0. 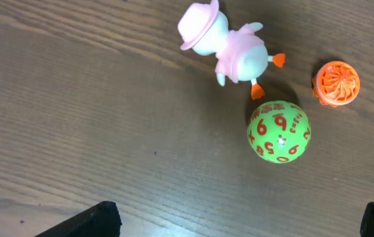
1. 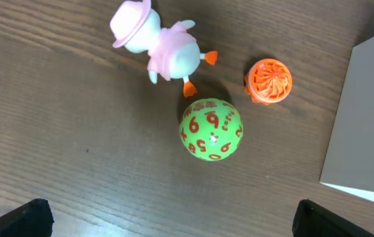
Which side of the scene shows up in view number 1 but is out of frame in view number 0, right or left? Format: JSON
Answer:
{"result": "right"}
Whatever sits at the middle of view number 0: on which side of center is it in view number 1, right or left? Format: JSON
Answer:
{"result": "left"}
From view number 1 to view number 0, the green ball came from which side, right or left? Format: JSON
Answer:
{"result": "left"}
